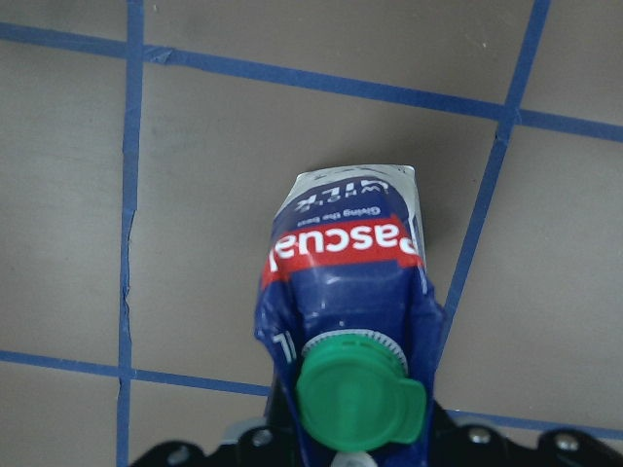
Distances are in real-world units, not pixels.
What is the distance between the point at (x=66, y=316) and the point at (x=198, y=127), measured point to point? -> approximately 7.0 in
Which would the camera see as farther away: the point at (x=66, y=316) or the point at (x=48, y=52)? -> the point at (x=66, y=316)
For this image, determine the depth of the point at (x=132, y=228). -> approximately 12.4 in
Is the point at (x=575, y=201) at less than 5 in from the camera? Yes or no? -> no
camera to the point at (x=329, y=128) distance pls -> approximately 11.5 in
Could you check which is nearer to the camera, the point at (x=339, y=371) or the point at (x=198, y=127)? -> the point at (x=339, y=371)
